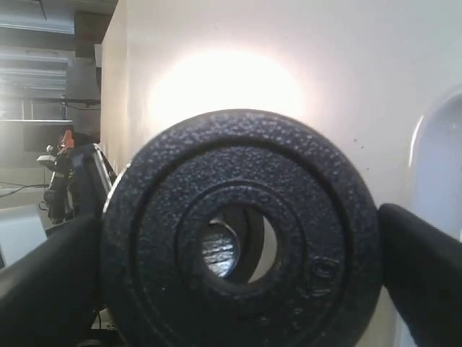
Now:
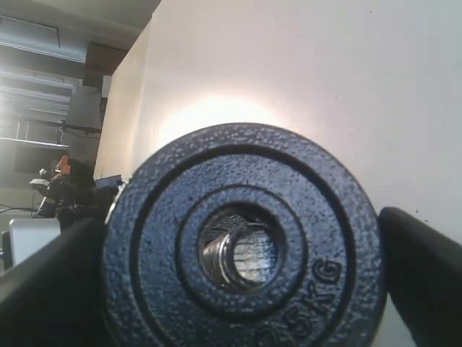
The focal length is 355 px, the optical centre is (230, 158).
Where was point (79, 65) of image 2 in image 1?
[69, 37]
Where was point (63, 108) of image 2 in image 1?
[61, 82]
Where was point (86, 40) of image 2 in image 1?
[71, 9]
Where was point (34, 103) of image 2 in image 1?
[32, 81]
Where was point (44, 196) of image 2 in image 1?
[53, 172]
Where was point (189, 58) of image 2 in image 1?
[165, 16]
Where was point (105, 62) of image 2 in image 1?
[94, 30]
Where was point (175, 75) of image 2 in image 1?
[155, 36]
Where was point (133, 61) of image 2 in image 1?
[118, 26]
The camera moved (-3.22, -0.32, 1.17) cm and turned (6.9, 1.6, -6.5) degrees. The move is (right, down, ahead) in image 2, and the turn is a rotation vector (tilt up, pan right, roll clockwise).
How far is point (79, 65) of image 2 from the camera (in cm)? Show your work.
Same point in image 1: (69, 37)
Lens distortion: small
Corrected for the turn = (69, 37) rotated by (-6.9, -1.6, 6.5) degrees = (75, 64)
Shift in x = 75 − 79 = -4 px, too small to triangulate
Depth ≈ 289.4 cm
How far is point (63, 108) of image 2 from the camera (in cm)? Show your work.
Same point in image 1: (61, 82)
Lens distortion: small
Corrected for the turn = (61, 82) rotated by (-6.9, -1.6, 6.5) degrees = (60, 106)
Shift in x = 60 − 63 = -3 px, too small to triangulate
Depth ≈ 449.3 cm
